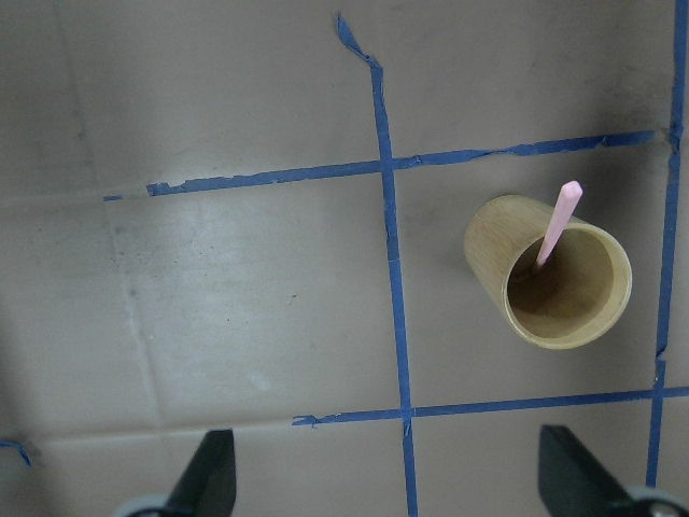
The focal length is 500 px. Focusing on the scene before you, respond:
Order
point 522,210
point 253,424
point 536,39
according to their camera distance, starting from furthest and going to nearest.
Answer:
1. point 253,424
2. point 536,39
3. point 522,210

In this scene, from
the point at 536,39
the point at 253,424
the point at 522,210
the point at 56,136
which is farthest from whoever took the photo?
the point at 253,424

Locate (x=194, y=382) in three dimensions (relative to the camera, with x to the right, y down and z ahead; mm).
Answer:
(-152, 124, 483)

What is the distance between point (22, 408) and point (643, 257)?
609 mm

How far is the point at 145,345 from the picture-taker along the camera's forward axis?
47.4 cm

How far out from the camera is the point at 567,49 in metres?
0.389

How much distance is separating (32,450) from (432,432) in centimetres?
41.1

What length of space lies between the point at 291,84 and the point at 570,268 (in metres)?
0.265

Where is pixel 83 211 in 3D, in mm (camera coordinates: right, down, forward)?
(-237, -39, 440)

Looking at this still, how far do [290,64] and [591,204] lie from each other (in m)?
0.277

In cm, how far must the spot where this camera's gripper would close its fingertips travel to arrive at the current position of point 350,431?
34.9

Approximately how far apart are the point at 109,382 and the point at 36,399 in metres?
0.081

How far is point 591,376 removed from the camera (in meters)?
0.464

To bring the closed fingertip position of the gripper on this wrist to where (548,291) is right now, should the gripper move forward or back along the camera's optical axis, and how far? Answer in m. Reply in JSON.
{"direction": "forward", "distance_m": 0.239}

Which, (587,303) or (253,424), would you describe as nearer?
(587,303)

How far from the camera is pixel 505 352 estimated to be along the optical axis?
0.461 m

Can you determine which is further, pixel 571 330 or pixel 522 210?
pixel 522 210

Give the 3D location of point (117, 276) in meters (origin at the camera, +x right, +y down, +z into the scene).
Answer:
(-0.214, 0.019, 0.456)

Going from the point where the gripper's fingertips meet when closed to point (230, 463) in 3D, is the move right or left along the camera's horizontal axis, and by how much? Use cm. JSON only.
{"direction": "left", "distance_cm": 4.5}

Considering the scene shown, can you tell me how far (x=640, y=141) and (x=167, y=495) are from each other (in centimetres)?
56.3

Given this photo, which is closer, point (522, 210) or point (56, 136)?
point (522, 210)

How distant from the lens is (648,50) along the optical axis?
387 millimetres

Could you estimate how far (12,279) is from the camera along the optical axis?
18.14 inches

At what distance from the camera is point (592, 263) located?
0.345 m

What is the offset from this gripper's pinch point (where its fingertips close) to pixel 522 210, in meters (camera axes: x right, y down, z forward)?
(0.112, -0.092, 0.197)

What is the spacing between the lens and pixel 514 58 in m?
0.393

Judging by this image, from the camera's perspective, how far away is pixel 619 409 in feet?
1.553
